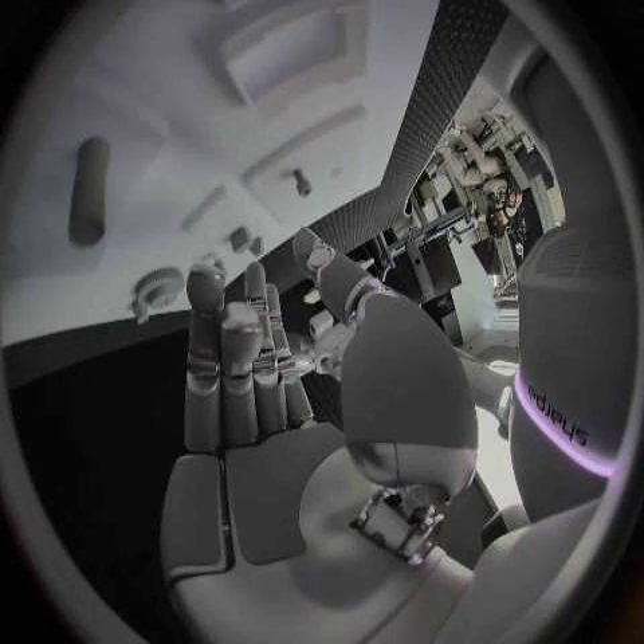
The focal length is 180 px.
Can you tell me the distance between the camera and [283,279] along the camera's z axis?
51.9cm

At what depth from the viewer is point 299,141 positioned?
0.113 metres

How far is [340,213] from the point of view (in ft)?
0.985

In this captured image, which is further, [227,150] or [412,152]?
[412,152]

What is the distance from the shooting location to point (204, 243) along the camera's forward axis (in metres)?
0.163

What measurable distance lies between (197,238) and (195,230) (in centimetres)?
1.3

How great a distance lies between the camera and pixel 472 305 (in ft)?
8.455

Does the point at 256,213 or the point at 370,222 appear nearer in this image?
the point at 256,213

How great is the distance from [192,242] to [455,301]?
12.257 ft

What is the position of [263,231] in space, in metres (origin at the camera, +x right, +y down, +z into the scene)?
(-0.068, -0.091, 0.213)

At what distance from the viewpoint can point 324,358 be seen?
0.389 metres

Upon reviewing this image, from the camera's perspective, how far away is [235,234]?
17.5 cm

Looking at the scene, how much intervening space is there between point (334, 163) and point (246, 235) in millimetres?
109

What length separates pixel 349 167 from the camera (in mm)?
173

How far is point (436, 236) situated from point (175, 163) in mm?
1385

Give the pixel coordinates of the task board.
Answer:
[176,149]

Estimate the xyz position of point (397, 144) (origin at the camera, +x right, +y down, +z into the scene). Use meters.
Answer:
(0.100, -0.176, 0.170)

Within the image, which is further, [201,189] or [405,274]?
[405,274]
